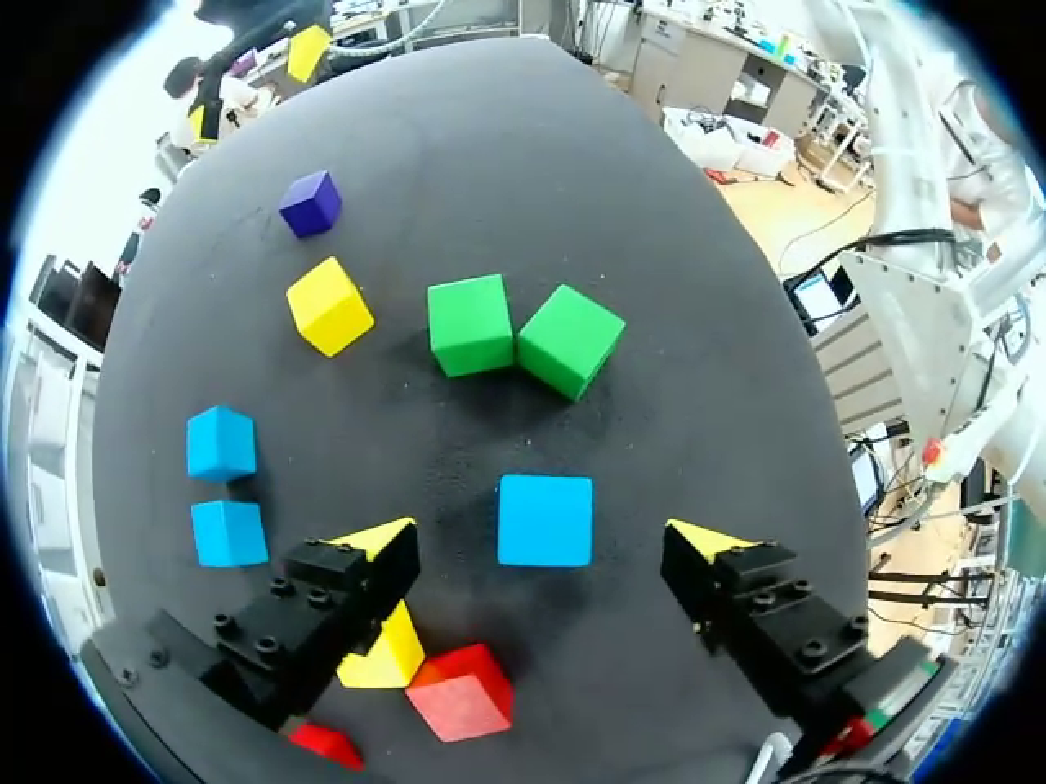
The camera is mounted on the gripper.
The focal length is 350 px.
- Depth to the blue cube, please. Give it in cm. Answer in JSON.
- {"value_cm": 10.6}
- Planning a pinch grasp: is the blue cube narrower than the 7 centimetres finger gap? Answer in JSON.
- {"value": true}
